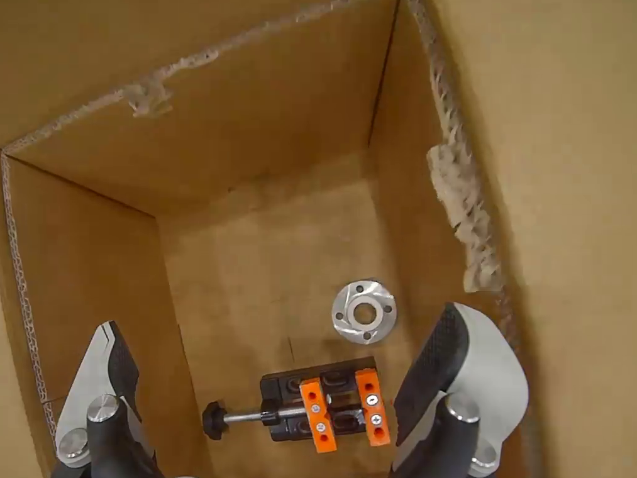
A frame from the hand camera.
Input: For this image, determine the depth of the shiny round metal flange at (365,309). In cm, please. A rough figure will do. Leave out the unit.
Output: 27
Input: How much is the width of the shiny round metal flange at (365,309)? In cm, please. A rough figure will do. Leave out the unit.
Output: 6
